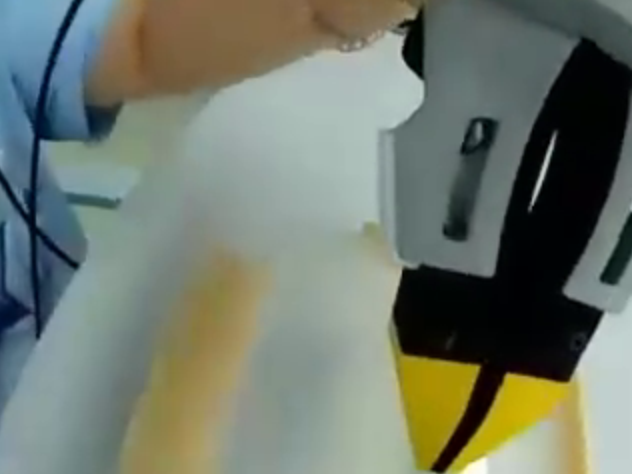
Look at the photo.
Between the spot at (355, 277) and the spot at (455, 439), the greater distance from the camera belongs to the spot at (355, 277).
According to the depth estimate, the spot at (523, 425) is 10 centimeters from the camera.
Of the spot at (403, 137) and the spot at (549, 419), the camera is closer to the spot at (403, 137).
